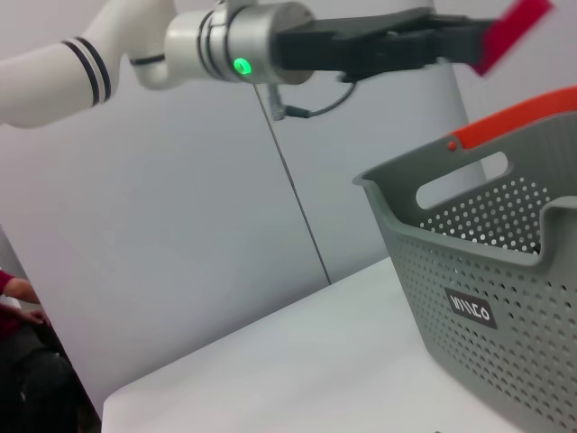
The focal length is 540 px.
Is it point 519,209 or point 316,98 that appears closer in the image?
point 519,209

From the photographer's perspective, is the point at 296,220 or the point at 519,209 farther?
the point at 296,220

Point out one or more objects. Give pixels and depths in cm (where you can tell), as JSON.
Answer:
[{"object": "red block", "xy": [509, 29]}, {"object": "bin", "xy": [505, 271], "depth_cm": 33.1}]

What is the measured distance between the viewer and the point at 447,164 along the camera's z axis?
583 millimetres

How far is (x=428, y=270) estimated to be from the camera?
1.432 feet

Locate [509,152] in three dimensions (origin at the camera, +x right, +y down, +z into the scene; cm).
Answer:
(23.3, -7.1, 59.6)

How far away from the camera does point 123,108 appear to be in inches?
30.40

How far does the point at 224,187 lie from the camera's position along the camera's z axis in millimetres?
822

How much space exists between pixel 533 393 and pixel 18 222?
0.676m

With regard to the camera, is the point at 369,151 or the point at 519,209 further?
the point at 369,151

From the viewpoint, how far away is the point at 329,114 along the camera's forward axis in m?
0.851

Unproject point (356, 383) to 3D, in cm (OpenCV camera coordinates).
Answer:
(6.4, 16.9, 55.8)

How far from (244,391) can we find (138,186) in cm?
33.7

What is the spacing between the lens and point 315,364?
2.063ft

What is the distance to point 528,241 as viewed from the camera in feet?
1.986

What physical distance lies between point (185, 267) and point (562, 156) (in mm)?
525

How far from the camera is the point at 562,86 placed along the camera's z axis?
0.674 metres

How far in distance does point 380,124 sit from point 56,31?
0.485 metres
